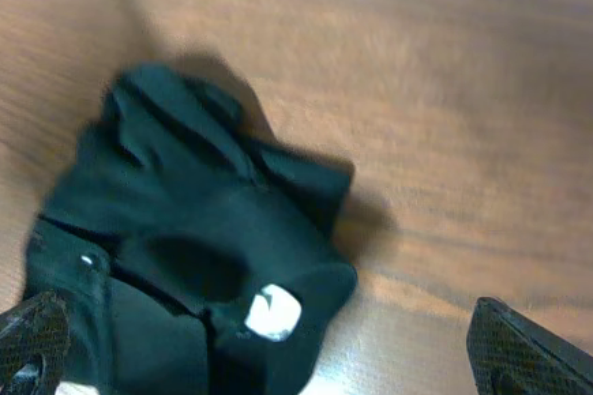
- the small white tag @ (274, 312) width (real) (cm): 3
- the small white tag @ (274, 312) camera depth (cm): 26
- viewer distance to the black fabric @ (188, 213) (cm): 29
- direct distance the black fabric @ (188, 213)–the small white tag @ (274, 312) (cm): 8
